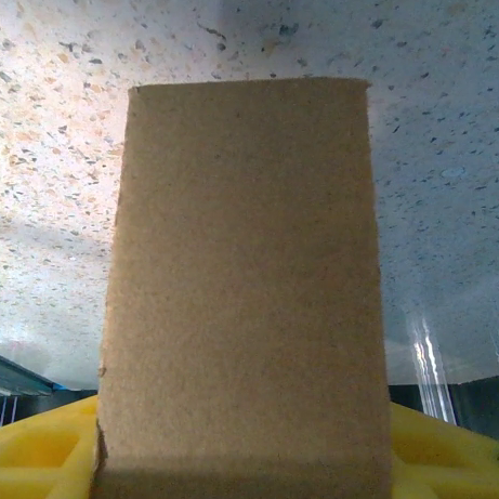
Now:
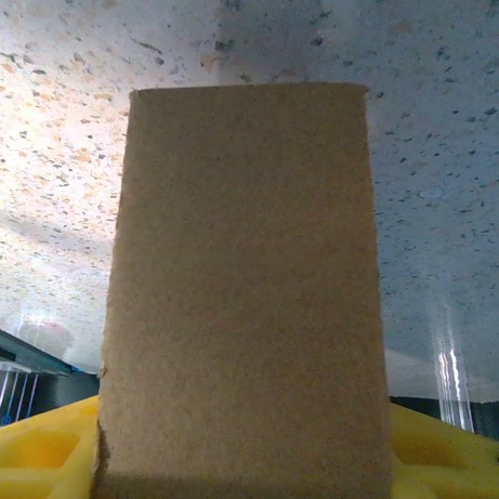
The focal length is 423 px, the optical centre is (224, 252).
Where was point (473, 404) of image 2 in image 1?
[451, 386]
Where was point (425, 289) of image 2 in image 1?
[429, 270]
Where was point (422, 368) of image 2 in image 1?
[409, 353]
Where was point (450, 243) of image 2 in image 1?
[460, 221]
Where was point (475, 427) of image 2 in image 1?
[454, 408]
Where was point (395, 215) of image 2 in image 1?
[415, 196]
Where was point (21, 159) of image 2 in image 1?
[53, 157]
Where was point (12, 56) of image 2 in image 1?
[71, 46]
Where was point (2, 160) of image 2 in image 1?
[33, 159]
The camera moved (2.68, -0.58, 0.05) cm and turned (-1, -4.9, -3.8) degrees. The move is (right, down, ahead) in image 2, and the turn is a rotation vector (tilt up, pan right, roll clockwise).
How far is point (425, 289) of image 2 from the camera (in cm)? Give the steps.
In image 1: (429, 270)
Lens distortion: small
Without the rotation = (429, 270) rotated by (1, 4.9, 3.8) degrees = (474, 279)
Disparity in x = 474 - 425 = 49 px
Pixels from centre = 474 - 224 = 250 px
Depth = (focal length × move right - pixels from centre × move ahead) / disparity = (423 × 2.68 - 250 × 0.05) / 49 = (1133.64 - 12.5) / 49 = 1121.14 / 49 = 22.9 cm
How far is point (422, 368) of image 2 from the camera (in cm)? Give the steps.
In image 1: (409, 353)
Lens distortion: small
Without the rotation = (409, 353) rotated by (1, 4.9, 3.8) degrees = (446, 363)
Disparity in x = 446 - 422 = 24 px
Pixels from centre = 446 - 224 = 222 px
Depth = (focal length × move right - pixels from centre × move ahead) / disparity = (423 × 2.68 - 222 × 0.05) / 24 = (1133.64 - 11.1) / 24 = 1122.54 / 24 = 46.8 cm
